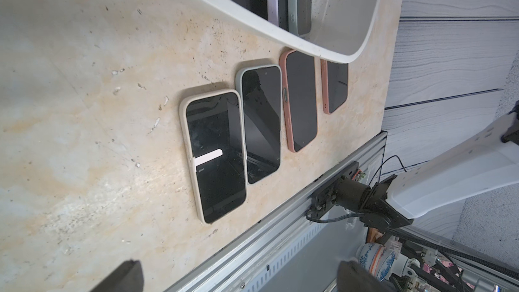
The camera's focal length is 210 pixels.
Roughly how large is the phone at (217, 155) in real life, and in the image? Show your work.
Physical size ≈ 14.6 cm
Opposite edges: (207, 93), (228, 212)
Size in the image = √((228 - 207)² + (212 - 93)²) = 121 px
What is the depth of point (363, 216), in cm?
43.1
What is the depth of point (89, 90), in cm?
16.7
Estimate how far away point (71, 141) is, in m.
0.17
